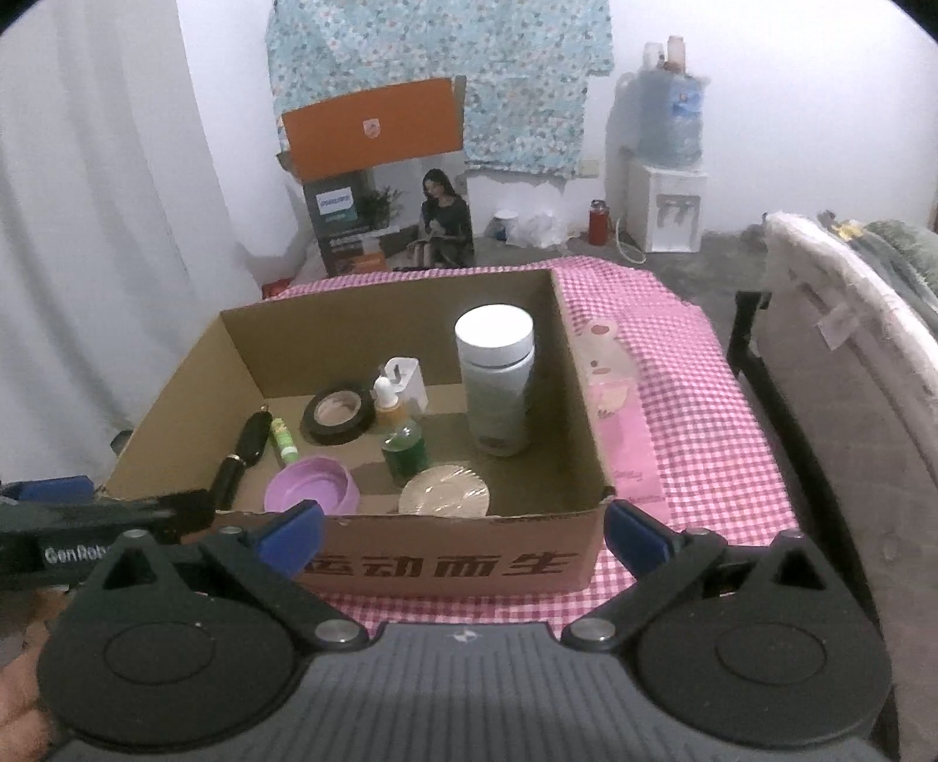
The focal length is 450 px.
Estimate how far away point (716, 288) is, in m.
1.378
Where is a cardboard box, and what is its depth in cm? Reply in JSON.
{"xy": [458, 564], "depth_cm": 22.8}
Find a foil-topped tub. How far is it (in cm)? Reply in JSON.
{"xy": [444, 490], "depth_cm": 28.0}
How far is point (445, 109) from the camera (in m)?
0.912
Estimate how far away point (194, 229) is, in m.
1.182
